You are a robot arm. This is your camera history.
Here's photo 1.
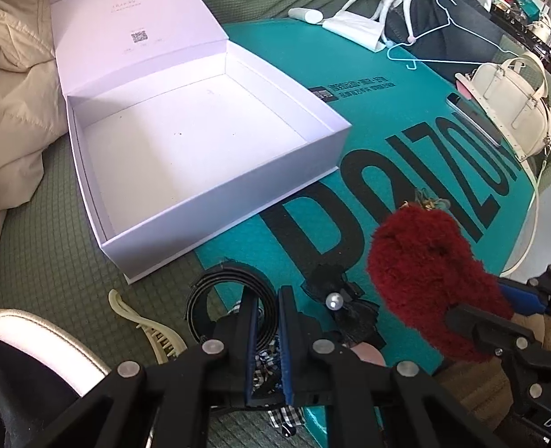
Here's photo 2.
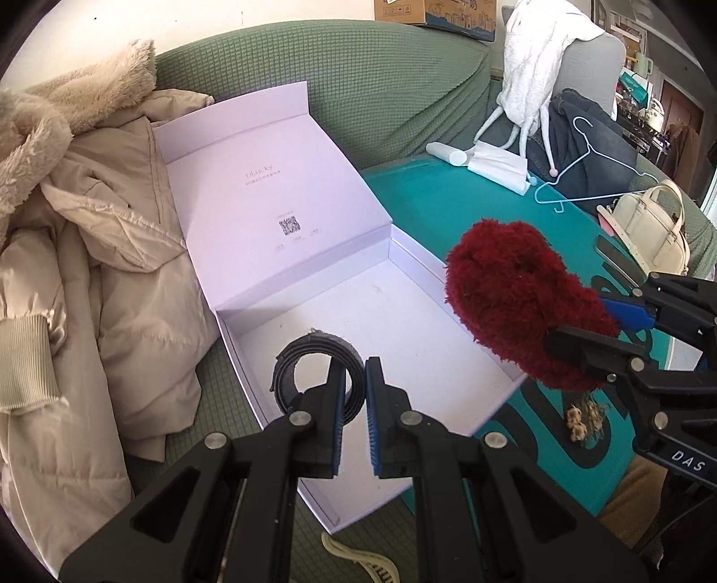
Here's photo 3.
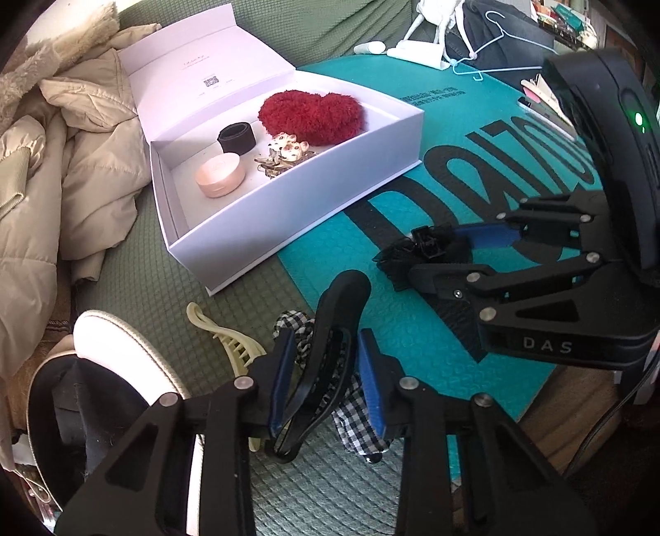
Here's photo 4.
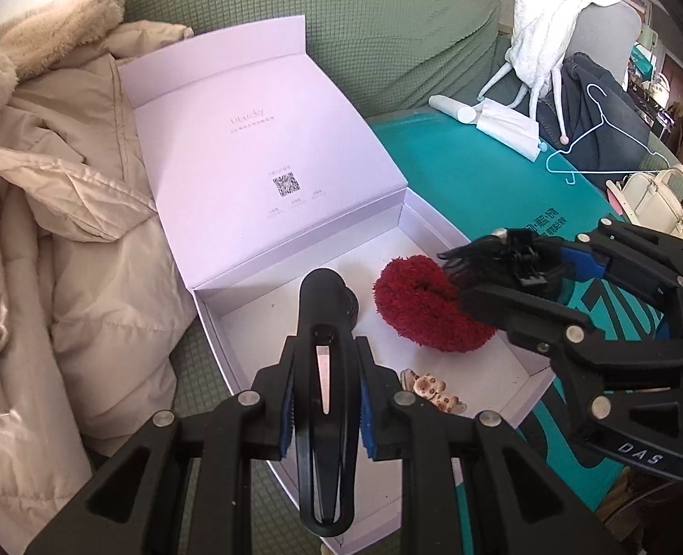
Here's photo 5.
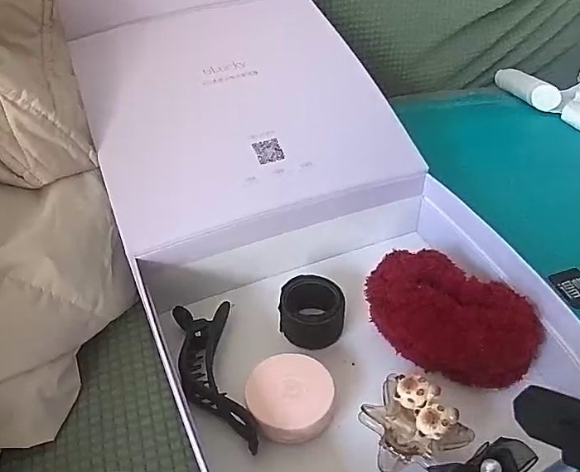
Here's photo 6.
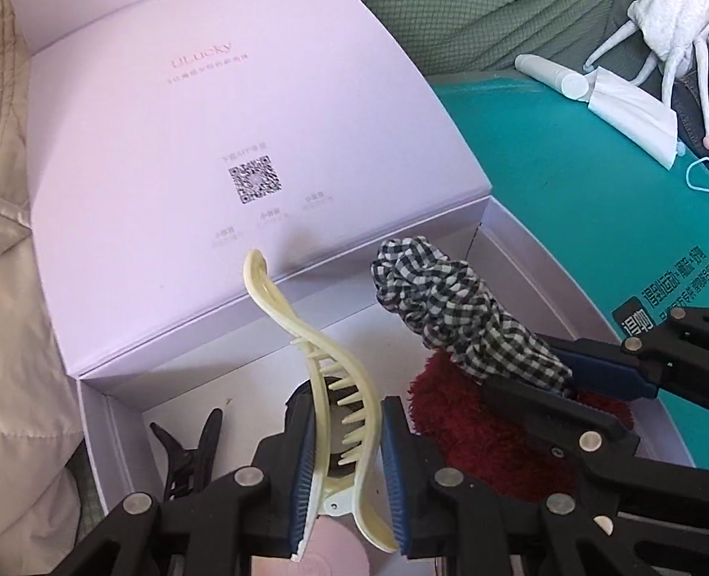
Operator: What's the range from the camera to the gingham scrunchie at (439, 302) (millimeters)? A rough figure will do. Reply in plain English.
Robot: Roughly 139 mm from the viewpoint.
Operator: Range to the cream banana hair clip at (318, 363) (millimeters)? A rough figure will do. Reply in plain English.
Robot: About 121 mm from the camera.
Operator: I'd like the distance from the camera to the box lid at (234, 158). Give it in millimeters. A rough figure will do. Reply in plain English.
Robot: About 164 mm from the camera.
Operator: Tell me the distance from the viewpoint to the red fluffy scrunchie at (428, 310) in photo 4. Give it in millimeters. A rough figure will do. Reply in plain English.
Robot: Approximately 239 mm.
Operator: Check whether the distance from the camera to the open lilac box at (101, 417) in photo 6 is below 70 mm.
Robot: no
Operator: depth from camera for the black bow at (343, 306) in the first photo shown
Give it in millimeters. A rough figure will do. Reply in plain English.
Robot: The black bow at (343, 306) in the first photo shown sits about 201 mm away.
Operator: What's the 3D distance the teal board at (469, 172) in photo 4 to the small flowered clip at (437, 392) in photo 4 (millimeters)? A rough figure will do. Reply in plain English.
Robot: About 388 mm.
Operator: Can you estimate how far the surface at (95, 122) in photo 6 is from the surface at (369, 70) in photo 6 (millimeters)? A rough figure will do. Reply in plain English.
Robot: Best guess: 157 mm.
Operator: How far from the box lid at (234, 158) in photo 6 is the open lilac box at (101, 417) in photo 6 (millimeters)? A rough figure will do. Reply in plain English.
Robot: It's about 145 mm.
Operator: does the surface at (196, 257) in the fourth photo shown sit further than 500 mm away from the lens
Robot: no
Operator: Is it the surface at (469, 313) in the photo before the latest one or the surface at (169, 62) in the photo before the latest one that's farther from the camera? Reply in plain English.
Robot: The surface at (169, 62) in the photo before the latest one.
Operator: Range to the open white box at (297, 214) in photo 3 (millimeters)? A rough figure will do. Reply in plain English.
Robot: The camera is 205 mm from the open white box at (297, 214) in photo 3.
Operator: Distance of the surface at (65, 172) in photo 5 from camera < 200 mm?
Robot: no
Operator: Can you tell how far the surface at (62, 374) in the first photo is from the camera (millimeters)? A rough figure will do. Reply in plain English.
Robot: Roughly 127 mm.
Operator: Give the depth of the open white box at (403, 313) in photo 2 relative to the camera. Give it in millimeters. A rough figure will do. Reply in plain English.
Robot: Estimated at 352 mm.
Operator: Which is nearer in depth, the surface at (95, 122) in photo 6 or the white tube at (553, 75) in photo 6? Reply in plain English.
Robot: The surface at (95, 122) in photo 6 is closer.
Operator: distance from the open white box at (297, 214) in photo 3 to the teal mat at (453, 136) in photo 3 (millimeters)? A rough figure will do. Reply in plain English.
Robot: Approximately 260 mm.
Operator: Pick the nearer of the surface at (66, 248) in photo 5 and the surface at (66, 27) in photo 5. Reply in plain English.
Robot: Closer: the surface at (66, 248) in photo 5
